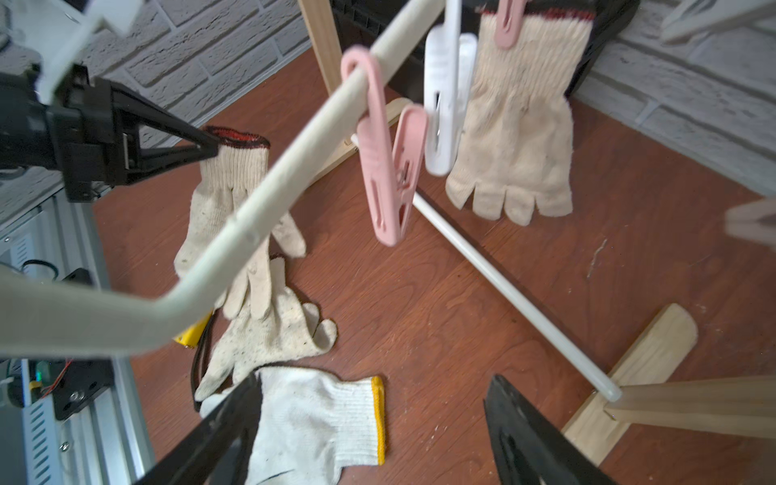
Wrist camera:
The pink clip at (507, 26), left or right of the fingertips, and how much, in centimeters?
right 10 cm
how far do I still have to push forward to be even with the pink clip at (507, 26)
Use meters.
0.20 m
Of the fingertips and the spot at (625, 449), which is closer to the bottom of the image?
the spot at (625, 449)
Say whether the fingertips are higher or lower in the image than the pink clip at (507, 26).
lower
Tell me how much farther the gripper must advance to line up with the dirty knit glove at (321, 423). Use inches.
4 in
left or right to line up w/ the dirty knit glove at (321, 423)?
left
